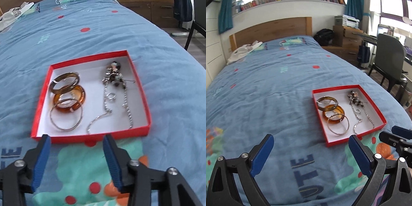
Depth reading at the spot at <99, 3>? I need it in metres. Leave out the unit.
0.867

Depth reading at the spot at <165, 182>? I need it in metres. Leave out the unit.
0.067

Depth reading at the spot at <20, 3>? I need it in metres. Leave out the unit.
1.203

